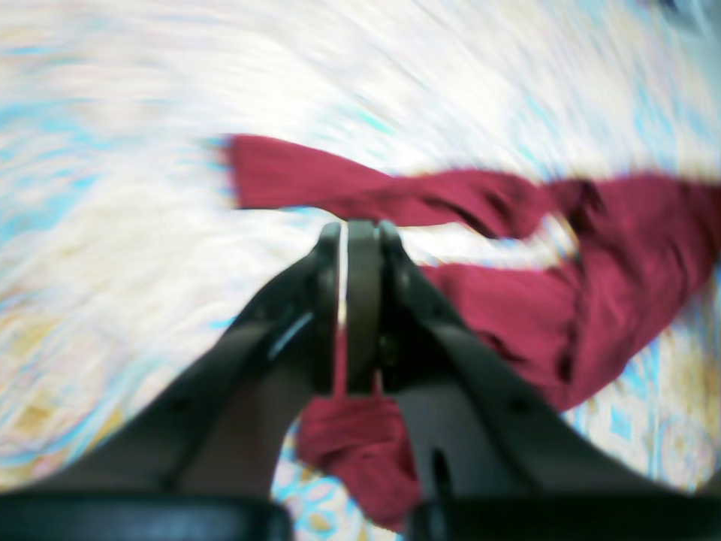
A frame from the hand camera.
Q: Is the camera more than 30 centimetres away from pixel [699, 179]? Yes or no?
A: yes
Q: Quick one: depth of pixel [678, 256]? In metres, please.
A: Depth: 0.503 metres.
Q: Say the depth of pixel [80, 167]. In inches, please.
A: It's roughly 11.1 inches from the lens.
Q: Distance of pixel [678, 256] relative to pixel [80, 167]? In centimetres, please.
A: approx 63.0 centimetres
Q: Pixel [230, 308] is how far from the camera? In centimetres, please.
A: It's roughly 29.0 centimetres from the lens.
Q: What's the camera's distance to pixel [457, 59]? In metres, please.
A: About 0.477 metres.
